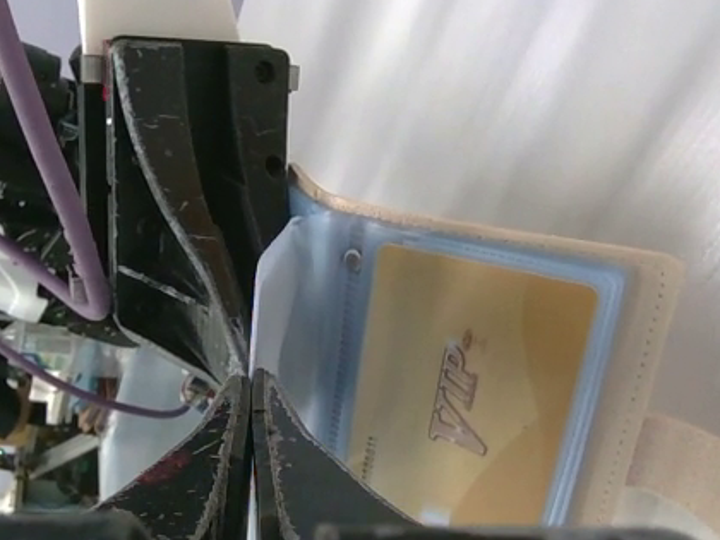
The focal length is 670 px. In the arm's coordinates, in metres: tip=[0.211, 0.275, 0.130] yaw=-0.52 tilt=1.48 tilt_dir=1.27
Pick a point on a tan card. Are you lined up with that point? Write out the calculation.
Tan card: pixel (474, 345)
Spot straight below the gripper: (470, 420)
Offset right in the image ≈ 0.009 m
Offset up in the image ≈ 0.016 m
Image right, in the arm's axes = (cos(yaw), sin(yaw)) = (cos(-0.52), sin(-0.52)) = (0.868, -0.497)
Image up, in the arm's axes = (-sin(yaw), cos(yaw)) = (0.497, 0.868)
Move = offset right × image right + offset up × image up = 0.009 × (0.868, -0.497) + 0.016 × (0.497, 0.868) = (0.016, 0.009) m
Target = tip + move = (0.211, 0.275) + (0.016, 0.009) = (0.227, 0.284) m
Length of the move = √(0.016² + 0.009²) = 0.018 m
Lined up (within 0.02 m)? 0.018 < 0.02, so yes
